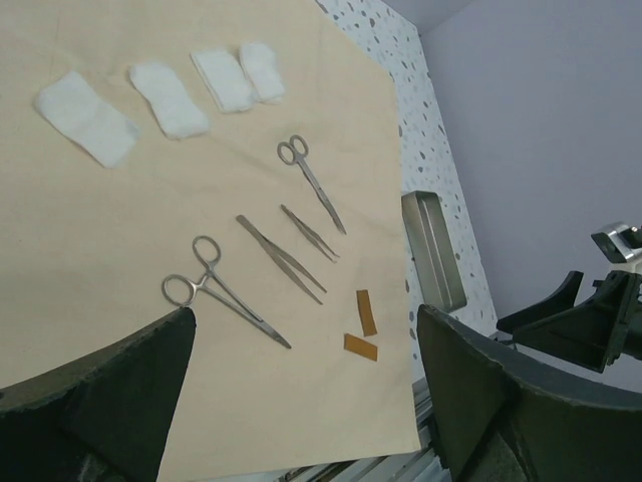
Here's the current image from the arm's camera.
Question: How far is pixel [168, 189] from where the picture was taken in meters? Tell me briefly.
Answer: Depth: 0.337 m.

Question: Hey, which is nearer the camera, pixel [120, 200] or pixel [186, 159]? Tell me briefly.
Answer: The nearer one is pixel [120, 200].

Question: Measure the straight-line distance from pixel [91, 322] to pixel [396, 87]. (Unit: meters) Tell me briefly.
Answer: It comes to 0.651 m.

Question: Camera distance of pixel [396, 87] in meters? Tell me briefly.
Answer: I'd say 0.734 m.

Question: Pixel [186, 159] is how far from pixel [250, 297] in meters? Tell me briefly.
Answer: Close to 0.141 m.

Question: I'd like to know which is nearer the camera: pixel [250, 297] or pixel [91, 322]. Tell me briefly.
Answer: Pixel [91, 322], by the look of it.

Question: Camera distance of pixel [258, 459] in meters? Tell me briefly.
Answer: Close to 0.334 m.

